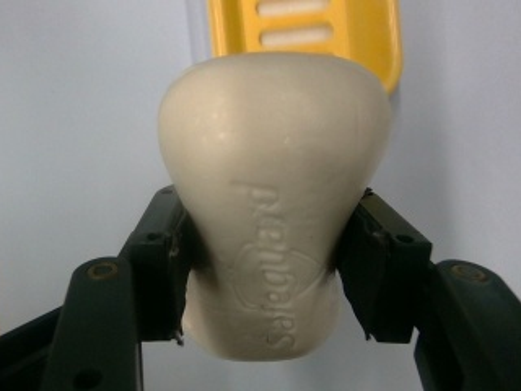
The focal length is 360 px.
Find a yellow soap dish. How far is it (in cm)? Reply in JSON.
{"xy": [349, 28], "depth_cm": 20.0}
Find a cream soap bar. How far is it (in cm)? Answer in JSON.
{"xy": [274, 118], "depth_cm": 6.0}
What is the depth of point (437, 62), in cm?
21.2
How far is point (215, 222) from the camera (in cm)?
7.0
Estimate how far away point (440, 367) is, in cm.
6.2
